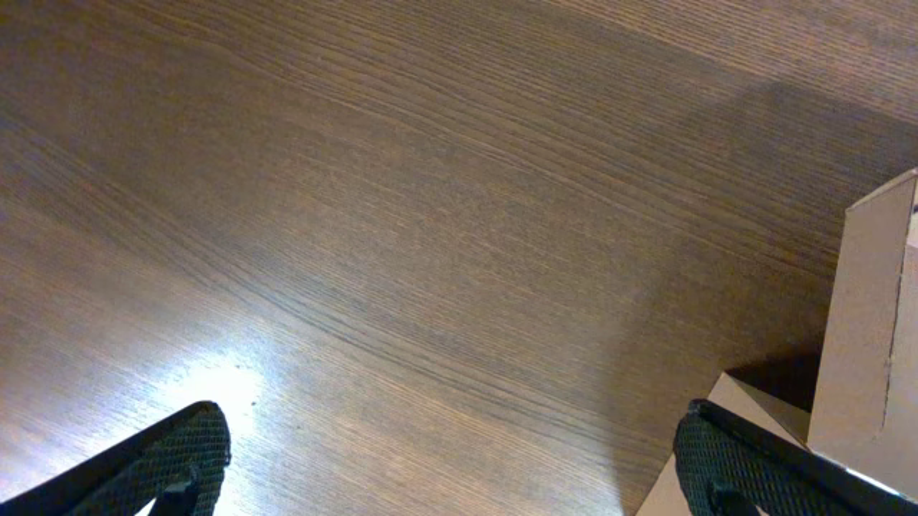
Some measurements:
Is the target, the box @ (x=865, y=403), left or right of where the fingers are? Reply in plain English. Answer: For alignment with the box @ (x=865, y=403), the direction of travel is right.
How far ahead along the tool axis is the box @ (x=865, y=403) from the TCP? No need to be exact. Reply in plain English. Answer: Looking down the gripper's axis, the fingertips are behind the box @ (x=865, y=403) by 7cm.
